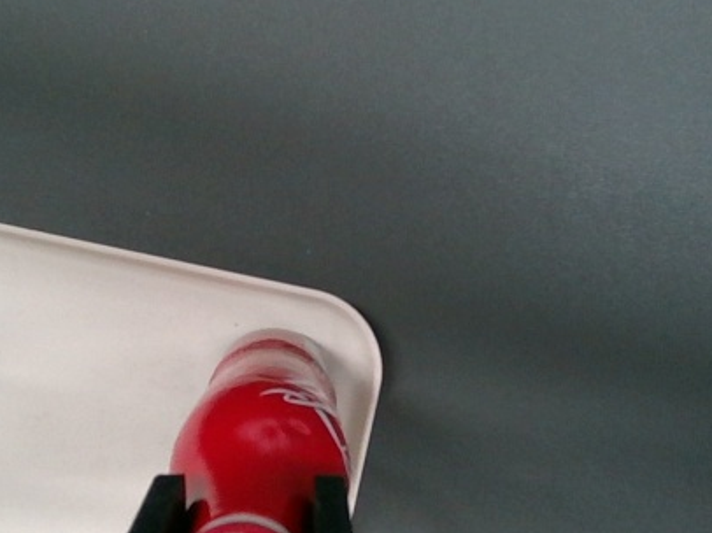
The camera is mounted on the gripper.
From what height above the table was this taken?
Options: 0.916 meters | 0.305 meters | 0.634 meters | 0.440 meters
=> 0.305 meters
